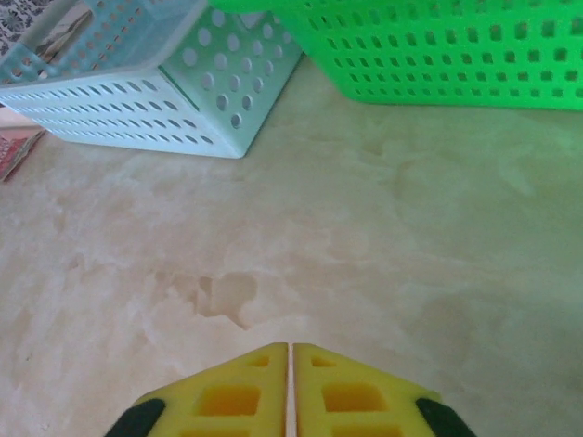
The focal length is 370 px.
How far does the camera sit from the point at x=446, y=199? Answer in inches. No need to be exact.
6 inches
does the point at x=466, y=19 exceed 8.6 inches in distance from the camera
no
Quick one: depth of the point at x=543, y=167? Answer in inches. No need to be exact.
6 inches
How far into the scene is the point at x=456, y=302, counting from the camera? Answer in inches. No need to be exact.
5 inches
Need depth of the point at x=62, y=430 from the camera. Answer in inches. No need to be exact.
8 inches
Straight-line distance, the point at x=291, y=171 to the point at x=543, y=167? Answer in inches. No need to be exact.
5 inches
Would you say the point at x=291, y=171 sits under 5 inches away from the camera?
no
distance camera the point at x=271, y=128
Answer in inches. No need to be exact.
9 inches
